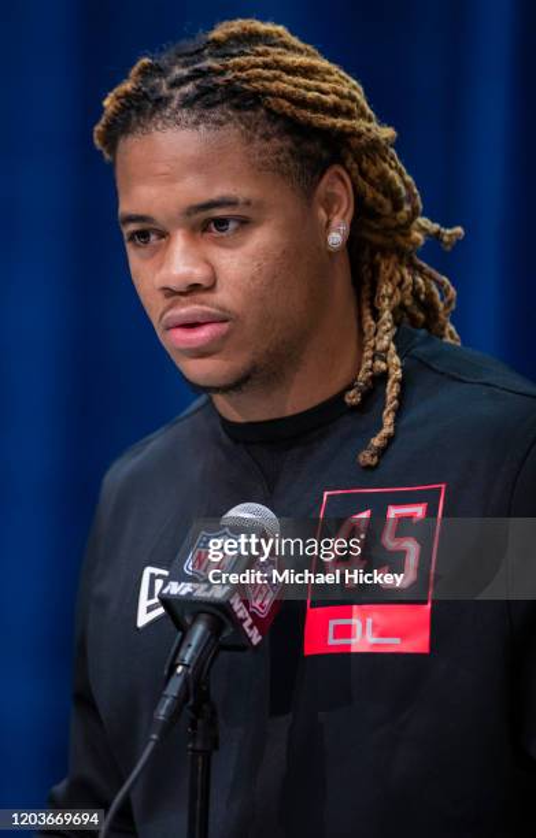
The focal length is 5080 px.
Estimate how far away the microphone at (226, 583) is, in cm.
338.2
